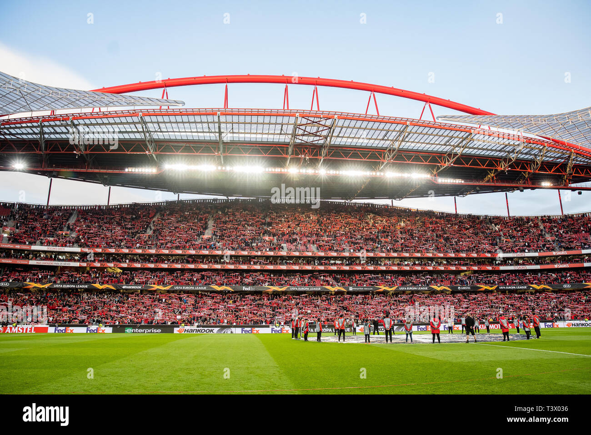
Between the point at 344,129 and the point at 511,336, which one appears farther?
the point at 344,129

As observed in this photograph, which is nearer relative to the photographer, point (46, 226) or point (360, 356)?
point (360, 356)

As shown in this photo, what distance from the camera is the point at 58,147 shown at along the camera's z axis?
3884 cm

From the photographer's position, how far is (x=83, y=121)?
33.2 m

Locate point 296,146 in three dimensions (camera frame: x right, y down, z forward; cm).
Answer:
(12, -775, 3772)

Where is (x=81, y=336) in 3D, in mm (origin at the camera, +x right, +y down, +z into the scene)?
(-15466, 8629, 25047)

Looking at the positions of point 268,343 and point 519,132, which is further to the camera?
point 519,132

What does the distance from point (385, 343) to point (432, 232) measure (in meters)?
34.2

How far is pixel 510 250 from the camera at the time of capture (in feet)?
153

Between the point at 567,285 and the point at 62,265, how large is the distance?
60207 mm

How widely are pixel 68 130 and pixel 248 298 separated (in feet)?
84.4

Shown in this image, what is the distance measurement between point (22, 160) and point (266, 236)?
30734mm

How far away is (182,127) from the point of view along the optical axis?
34.3 meters

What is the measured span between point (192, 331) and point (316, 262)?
1874 centimetres

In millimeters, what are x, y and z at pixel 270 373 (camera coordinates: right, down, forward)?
(-699, 4403, 9766)

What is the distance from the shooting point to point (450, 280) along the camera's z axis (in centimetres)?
4494

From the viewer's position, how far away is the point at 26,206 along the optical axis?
45.6 meters

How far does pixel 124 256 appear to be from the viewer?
4259cm

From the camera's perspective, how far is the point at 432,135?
1411 inches

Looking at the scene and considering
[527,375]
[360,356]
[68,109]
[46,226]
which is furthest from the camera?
[46,226]

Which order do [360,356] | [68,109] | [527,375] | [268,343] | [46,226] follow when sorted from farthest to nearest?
[46,226]
[68,109]
[268,343]
[360,356]
[527,375]

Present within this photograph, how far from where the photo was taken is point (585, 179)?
149 ft

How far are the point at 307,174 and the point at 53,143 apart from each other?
28.5 metres
